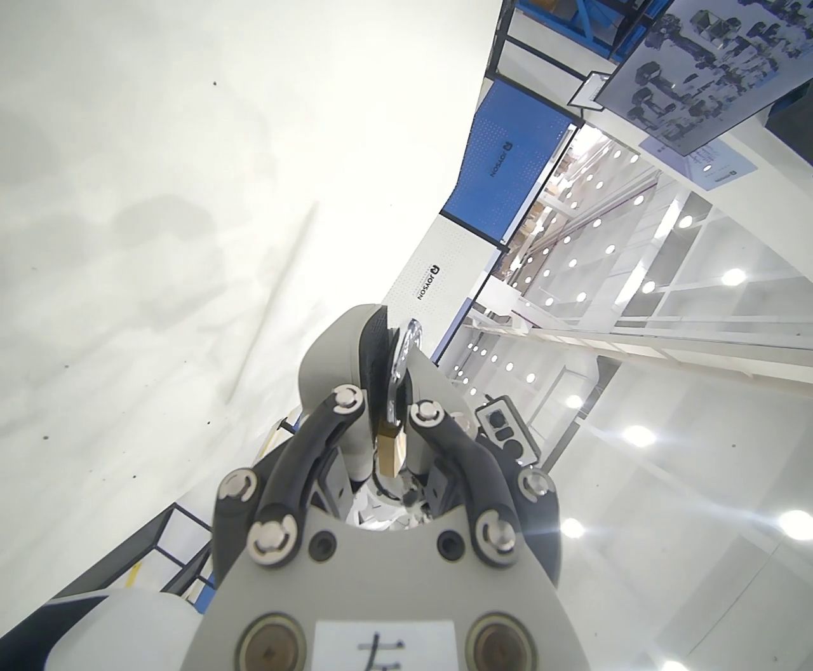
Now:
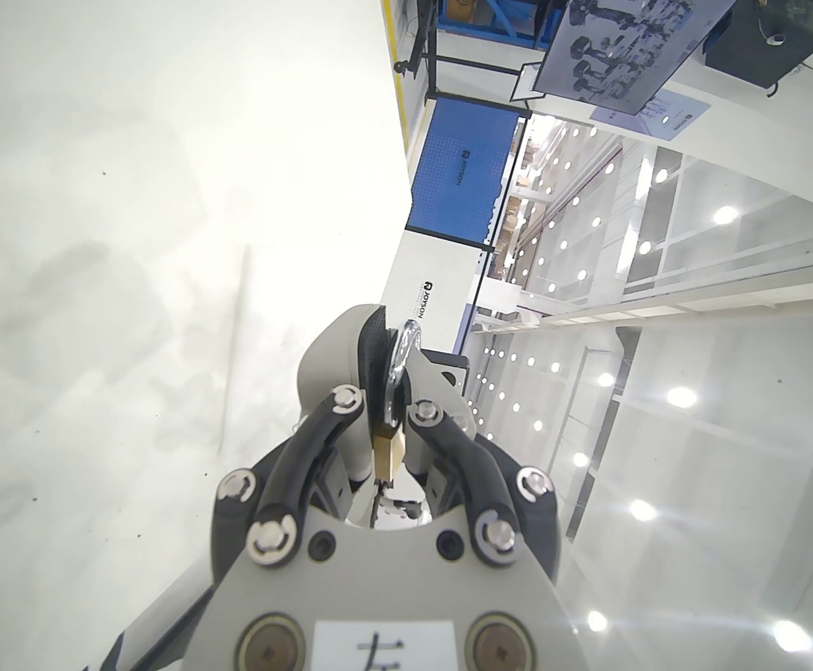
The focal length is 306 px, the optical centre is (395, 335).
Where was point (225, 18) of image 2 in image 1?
out of view
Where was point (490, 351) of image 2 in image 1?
[474, 346]
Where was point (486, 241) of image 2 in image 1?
[503, 241]
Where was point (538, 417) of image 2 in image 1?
hidden
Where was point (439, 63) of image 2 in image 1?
[507, 44]
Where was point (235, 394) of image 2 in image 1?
[256, 350]
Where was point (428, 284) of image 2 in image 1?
[435, 268]
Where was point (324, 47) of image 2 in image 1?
[450, 6]
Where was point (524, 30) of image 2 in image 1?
[602, 36]
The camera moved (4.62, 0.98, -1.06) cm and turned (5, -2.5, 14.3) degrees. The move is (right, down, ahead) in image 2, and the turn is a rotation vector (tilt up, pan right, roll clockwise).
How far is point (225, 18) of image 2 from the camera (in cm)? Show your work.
Same point in image 1: out of view, so can't triangulate
Depth by eye ≈ 13.9 cm
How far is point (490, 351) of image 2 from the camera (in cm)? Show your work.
Same point in image 1: (474, 346)
Lens distortion: small
Corrected for the turn = (474, 346) rotated by (-5, 2.5, -14.3) degrees = (492, 351)
Parallax in x = 492 − 490 = 2 px, too small to triangulate
Depth by eye ≈ 767.2 cm
